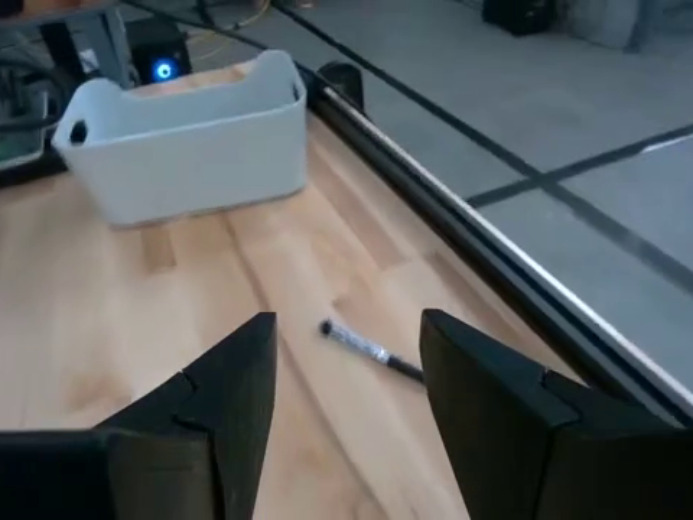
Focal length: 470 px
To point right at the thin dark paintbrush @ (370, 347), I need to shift 2.1 centimetres right and 9.1 centimetres down.
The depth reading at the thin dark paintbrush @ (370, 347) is 27.9 centimetres.
